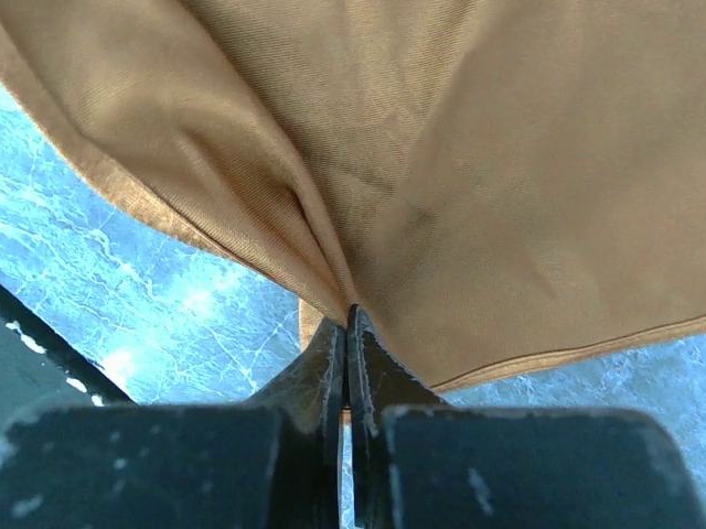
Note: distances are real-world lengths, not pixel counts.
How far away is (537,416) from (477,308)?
5.61 inches

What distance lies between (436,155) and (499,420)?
127mm

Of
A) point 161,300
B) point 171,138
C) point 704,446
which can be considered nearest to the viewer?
point 171,138

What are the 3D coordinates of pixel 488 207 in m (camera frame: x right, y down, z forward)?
(0.045, -0.019, 0.160)

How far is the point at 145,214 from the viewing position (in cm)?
14.8

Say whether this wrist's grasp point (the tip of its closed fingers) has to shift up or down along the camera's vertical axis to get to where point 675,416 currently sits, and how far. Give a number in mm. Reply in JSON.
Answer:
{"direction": "down", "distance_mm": 45}

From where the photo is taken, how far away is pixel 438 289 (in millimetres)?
169

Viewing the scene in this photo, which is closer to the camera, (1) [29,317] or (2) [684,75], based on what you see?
(2) [684,75]

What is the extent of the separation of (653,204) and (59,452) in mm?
181

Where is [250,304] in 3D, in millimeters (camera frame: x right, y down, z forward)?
(-35, 14, 166)

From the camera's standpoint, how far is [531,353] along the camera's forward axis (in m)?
0.18

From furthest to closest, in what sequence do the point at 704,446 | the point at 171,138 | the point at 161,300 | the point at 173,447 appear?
1. the point at 704,446
2. the point at 161,300
3. the point at 171,138
4. the point at 173,447

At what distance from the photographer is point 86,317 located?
0.540 feet

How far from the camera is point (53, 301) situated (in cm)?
16.2

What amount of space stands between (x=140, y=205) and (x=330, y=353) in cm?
8.3

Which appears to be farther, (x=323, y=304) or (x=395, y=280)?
(x=395, y=280)

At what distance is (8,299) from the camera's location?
6.33 inches

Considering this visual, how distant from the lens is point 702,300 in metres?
0.17

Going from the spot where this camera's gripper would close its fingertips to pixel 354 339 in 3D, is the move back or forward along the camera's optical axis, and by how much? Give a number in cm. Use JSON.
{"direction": "back", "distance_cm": 3.4}

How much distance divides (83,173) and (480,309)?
0.453 ft

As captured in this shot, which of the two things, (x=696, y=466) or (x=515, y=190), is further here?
(x=696, y=466)

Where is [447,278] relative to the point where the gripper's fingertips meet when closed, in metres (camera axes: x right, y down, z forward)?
(0.035, -0.012, 0.019)

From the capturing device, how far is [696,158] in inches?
6.07

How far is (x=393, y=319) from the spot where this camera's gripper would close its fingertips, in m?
0.03

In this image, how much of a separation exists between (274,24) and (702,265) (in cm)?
16.6

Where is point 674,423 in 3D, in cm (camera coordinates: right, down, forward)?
(13.3, 6.6, 19.6)

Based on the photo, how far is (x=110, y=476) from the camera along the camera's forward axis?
3.1 centimetres
